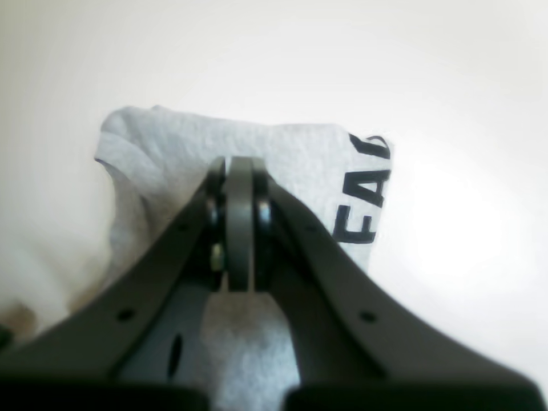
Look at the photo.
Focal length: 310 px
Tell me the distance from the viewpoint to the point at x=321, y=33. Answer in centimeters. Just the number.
22.7

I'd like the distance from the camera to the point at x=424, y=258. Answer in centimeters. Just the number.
20.7

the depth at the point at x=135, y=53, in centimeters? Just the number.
25.7

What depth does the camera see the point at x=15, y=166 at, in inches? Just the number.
11.0

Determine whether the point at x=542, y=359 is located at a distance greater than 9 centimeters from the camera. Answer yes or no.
yes

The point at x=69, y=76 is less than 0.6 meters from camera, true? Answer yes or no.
yes

